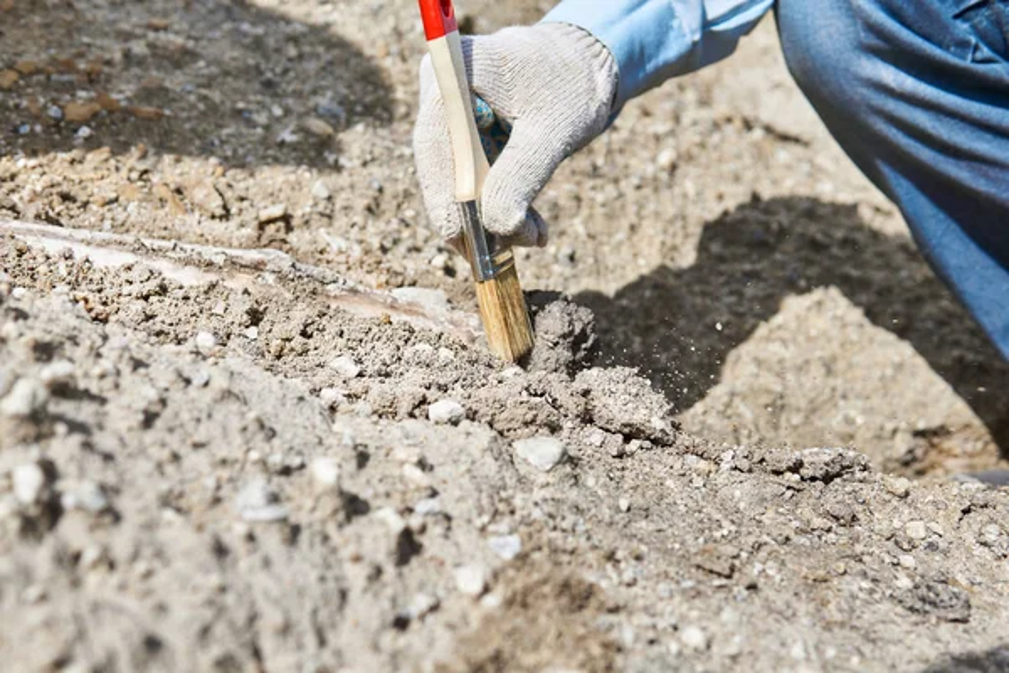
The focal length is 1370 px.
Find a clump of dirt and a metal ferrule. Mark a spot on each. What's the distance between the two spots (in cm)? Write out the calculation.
Clump of dirt: pixel (560, 333), depth ≈ 74.7 cm
Metal ferrule: pixel (483, 246), depth ≈ 72.3 cm
Difference in the image plane ≈ 6.2 cm
Depth difference = 74.7 - 72.3 = 2.4 cm
Distance = sqrt(difference in the image plane^2 + depth difference^2) = sqrt(6.2^2 + 2.4^2) = 6.6 cm
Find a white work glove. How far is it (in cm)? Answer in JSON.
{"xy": [537, 115], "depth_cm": 75.1}
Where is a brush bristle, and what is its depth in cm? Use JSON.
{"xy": [505, 315], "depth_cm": 73.1}
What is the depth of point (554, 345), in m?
0.747
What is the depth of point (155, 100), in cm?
89.5
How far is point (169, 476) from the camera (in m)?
0.572
